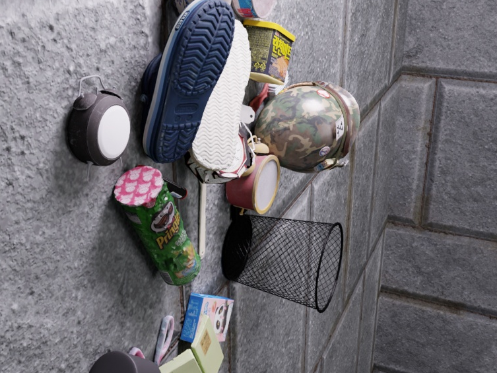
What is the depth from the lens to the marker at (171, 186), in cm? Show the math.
Edges: (135, 167), (186, 196)
True size across the view: about 9.2 cm
Apparent size = sqrt((186 - 135)^2 + (196 - 167)^2) = 59 px
Focal length: about 610 px
Distance = focal length * true size / apparent size = 610 * 9.2 / 59 = 95.1 cm
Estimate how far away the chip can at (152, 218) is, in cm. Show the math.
Edges: (130, 169), (195, 278)
True size across the view: about 19.1 cm
Apparent size = sqrt((195 - 130)^2 + (278 - 169)^2) = 127 px
Distance = focal length * true size / apparent size = 610 * 19.1 / 127 = 91.7 cm
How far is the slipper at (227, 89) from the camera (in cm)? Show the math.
Edges: (246, 28), (205, 168)
True size across the view: about 23.7 cm
Apparent size = sqrt((246 - 205)^2 + (168 - 28)^2) = 146 px
Distance = focal length * true size / apparent size = 610 * 23.7 / 146 = 99.0 cm
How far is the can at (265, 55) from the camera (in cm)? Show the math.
Edges: (270, 21), (270, 83)
True size across the view: about 12.1 cm
Apparent size = 83 - 21 = 62 px
Distance = focal length * true size / apparent size = 610 * 12.1 / 62 = 119.0 cm
